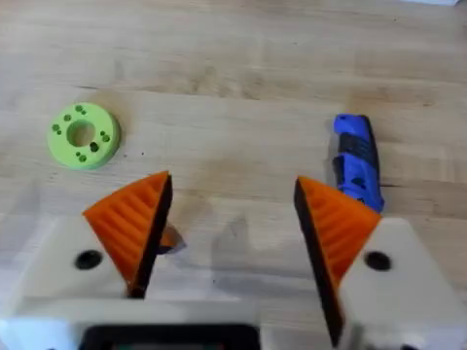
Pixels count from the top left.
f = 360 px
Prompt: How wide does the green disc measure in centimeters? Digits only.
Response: 8.8

